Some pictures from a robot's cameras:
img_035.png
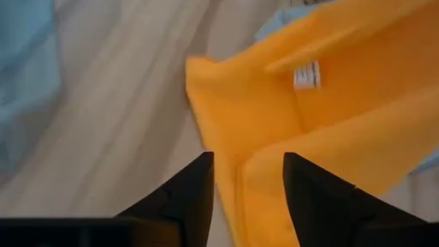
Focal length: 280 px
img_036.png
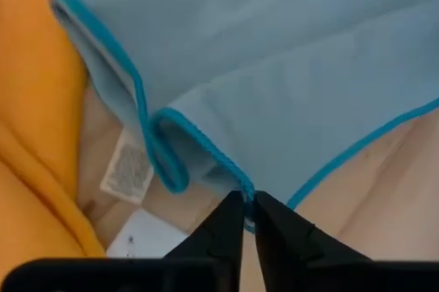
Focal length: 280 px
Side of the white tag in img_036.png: left.
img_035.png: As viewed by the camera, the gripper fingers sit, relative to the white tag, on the left.
